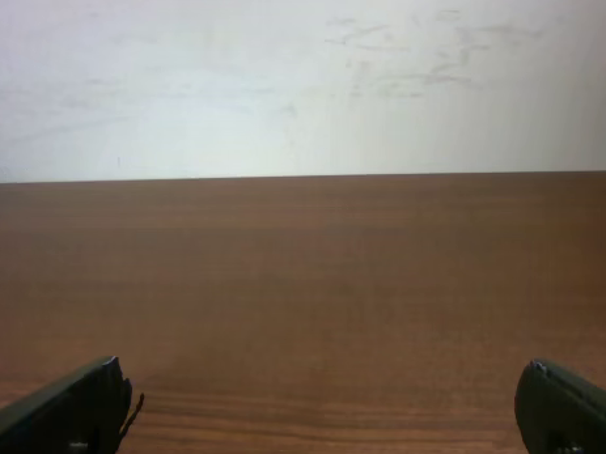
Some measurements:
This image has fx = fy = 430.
### Can you tell how far the point at 113,326 is from the camera in mm? Digits only.
371

### Can you tell how far the point at 448,166 is from the camera in mm? Digits only.
603

### Can you tell how far the point at 551,37 is from the camera in mm? Digits only.
504

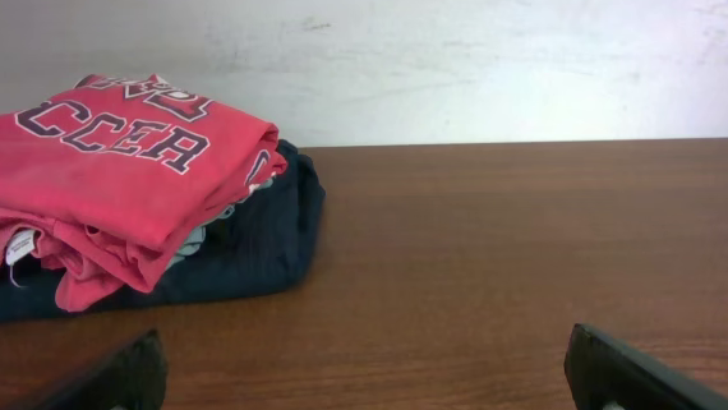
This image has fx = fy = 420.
### Can you tell how far the point at 673,184 is from the camera in mm? Digits only.
506

### Can you tell how far the point at 488,61 is from the camera in mm? Digits only.
566

### Can you tell how far the point at 422,93 is from the camera in mm? Digits only.
589

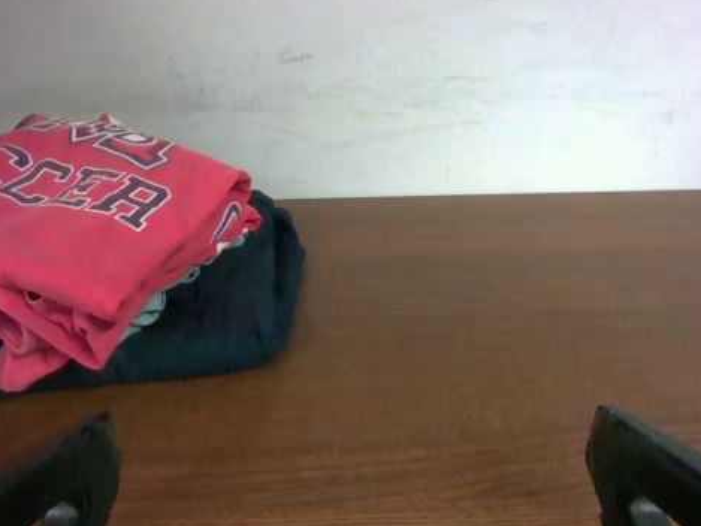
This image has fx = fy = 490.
### Can you tell how far the point at 66,444 is from the camera in mm? Digits only.
79

### Can you tell how far the point at 580,174 is from the camera in mm? Digits only.
615

### Can you tell how far the point at 220,154 is from the camera in mm? Digits only.
601

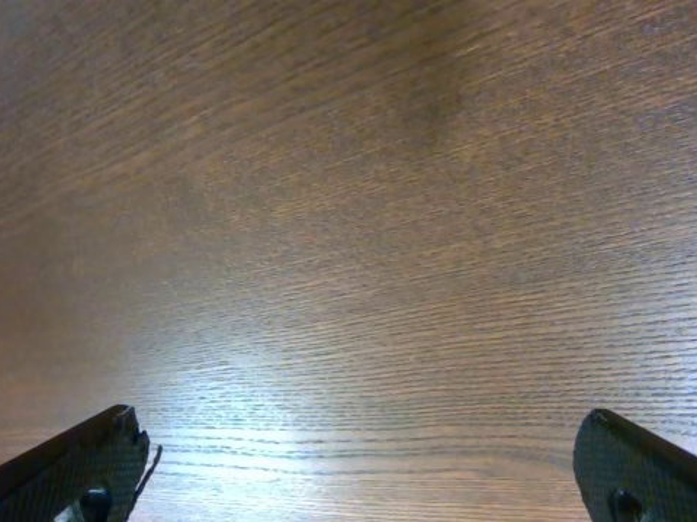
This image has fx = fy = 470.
### Can you tell how far the point at 334,112 is from the camera in mm? Digits only.
175

### Can you tell how far the point at 185,115 is from the camera in mm? Digits only.
201

### Can you tell how far the point at 12,28 is from the camera in mm? Digits only.
221

